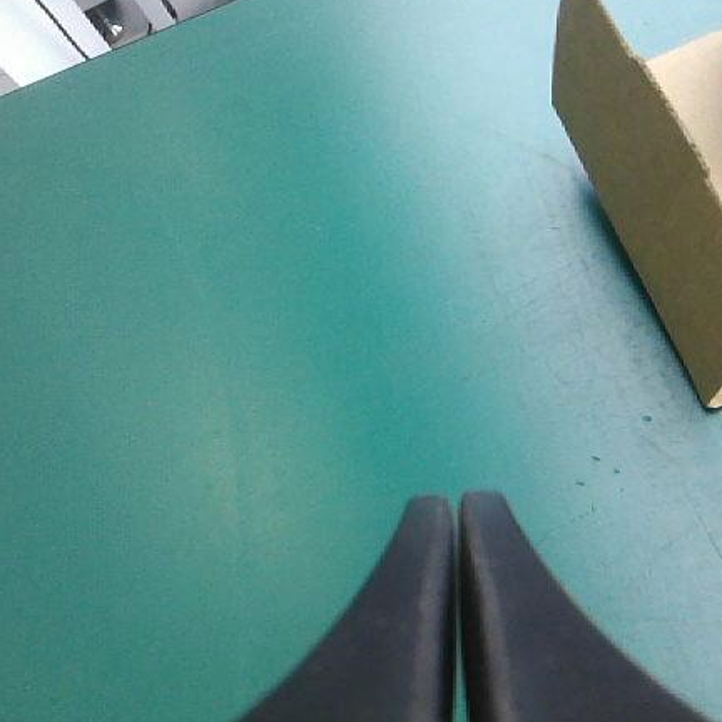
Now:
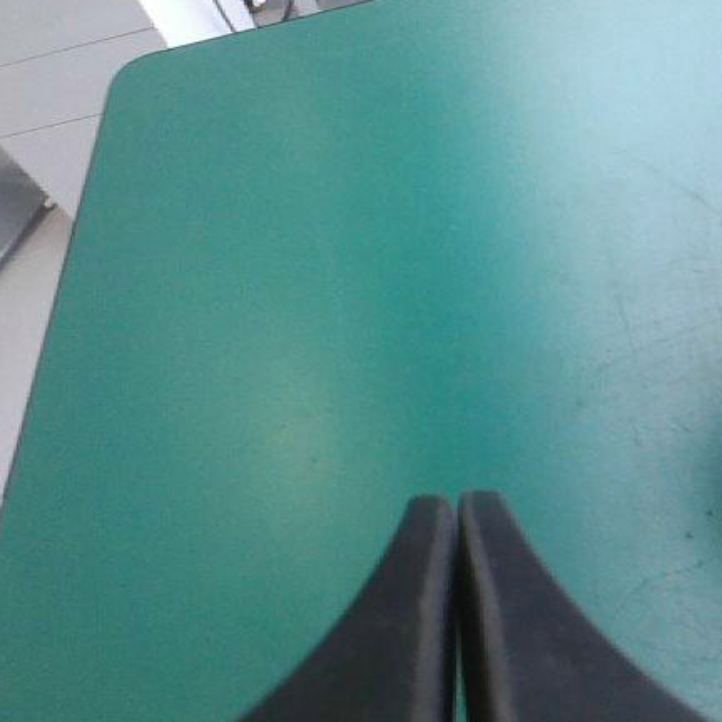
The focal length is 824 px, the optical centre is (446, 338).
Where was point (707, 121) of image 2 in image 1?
[547, 82]
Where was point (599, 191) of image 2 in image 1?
[455, 166]
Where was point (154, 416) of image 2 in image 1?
[43, 465]
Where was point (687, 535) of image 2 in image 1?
[578, 483]
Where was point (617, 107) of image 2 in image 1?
[461, 81]
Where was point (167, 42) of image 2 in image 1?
[18, 83]
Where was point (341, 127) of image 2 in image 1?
[194, 142]
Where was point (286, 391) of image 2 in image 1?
[175, 416]
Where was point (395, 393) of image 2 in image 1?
[284, 398]
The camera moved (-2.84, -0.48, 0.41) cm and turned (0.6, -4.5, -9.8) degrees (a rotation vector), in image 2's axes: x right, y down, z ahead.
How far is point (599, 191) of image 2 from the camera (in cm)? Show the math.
Same point in image 1: (455, 166)
Lens distortion: small
With the camera's turn undone = (455, 166) rotated by (-0.6, 4.5, 9.8) degrees = (548, 184)
Disparity in x = 548 - 599 = -51 px
Pixels from centre = 548 - 446 = 102 px
Depth = (focal length × move right - pixels from centre × move ahead) / disparity = (824 × (-2.84) - 102 × 0.41) / (-51) = (-2340.16 - 41.82) / (-51) = -2381.98 / (-51) = 46.7 cm
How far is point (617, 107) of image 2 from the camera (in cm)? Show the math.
Same point in image 1: (461, 81)
Lens distortion: small
With the camera's turn undone = (461, 81) rotated by (-0.6, 4.5, 9.8) degrees = (569, 101)
Disparity in x = 569 - 617 = -48 px
Pixels from centre = 569 - 446 = 123 px
Depth = (focal length × move right - pixels from centre × move ahead) / disparity = (824 × (-2.84) - 123 × 0.41) / (-48) = (-2340.16 - 50.43) / (-48) = -2390.59 / (-48) = 49.8 cm
